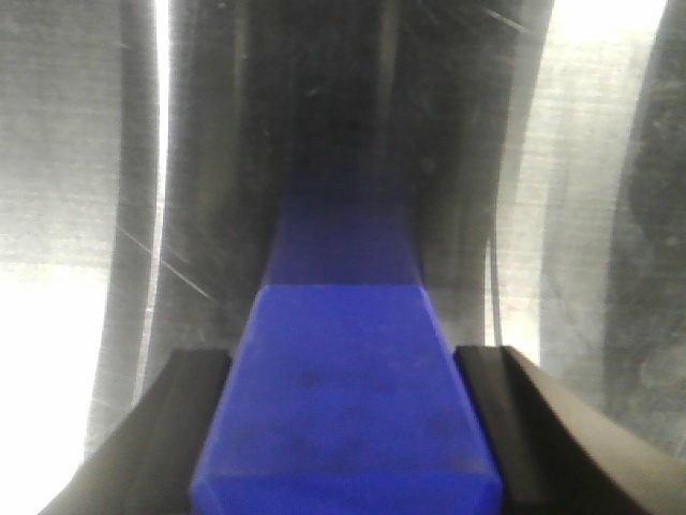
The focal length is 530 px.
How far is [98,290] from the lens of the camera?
135 millimetres

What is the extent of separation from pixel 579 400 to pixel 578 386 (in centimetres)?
6.4

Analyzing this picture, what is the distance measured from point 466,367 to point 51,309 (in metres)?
0.10

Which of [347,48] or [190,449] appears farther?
[347,48]

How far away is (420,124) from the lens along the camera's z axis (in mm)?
123

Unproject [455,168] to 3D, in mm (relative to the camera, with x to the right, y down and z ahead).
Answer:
(27, -17, 127)

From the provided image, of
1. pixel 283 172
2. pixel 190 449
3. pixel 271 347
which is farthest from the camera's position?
pixel 283 172

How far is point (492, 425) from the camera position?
0.08 metres

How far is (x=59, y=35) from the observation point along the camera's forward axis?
0.12 m

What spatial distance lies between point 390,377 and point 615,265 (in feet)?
0.25

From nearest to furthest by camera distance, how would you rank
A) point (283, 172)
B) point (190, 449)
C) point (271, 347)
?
point (190, 449) → point (271, 347) → point (283, 172)

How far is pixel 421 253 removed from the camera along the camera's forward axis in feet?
0.44

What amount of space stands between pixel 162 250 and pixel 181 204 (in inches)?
0.52

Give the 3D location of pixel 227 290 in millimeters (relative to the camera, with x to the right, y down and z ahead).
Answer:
(-29, 13, 135)

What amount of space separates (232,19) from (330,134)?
3.2 cm

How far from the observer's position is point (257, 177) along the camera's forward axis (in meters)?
0.13

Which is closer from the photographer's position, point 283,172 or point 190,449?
point 190,449

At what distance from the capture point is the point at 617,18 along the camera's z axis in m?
0.12

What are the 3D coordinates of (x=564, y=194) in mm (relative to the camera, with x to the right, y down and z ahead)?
(54, -11, 129)

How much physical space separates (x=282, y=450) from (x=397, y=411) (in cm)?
1.9

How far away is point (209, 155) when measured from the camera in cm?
12.5

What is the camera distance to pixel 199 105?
0.397ft
